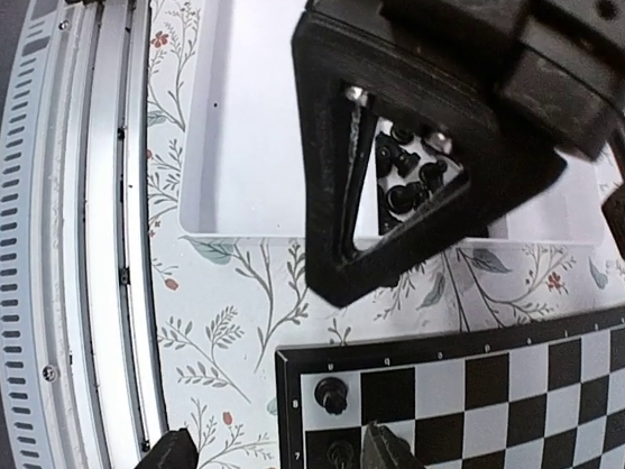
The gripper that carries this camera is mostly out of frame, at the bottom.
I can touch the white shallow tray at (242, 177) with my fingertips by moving 18 millimeters to the left, 30 millimeters up and 164 millimeters forward.
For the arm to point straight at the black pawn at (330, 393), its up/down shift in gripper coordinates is 64 millimeters down.
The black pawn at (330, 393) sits 193 millimeters from the camera.
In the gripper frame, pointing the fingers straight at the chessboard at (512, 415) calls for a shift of 147 millimeters to the right and 84 millimeters down.
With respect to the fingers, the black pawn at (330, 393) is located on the right.
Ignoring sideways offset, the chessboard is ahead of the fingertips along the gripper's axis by 64 millimeters.
